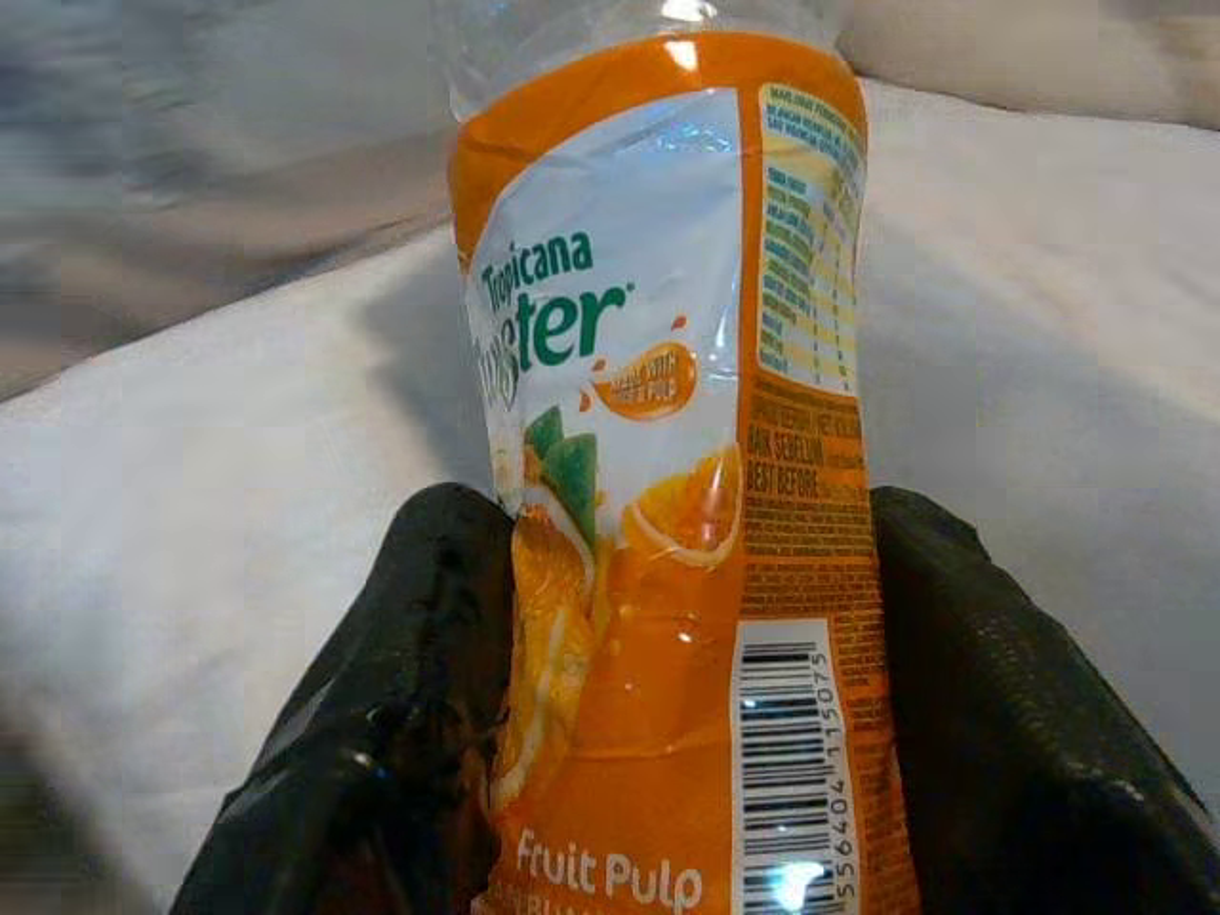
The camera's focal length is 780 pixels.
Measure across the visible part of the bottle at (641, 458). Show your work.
Real size ≈ 4.1 cm
Edges: (490, 464), (862, 450)
Size in pixels = √((862 − 490)² + (464 − 450)²) = 372 px
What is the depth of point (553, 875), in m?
0.068
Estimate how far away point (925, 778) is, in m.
0.074
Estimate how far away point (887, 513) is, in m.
0.089
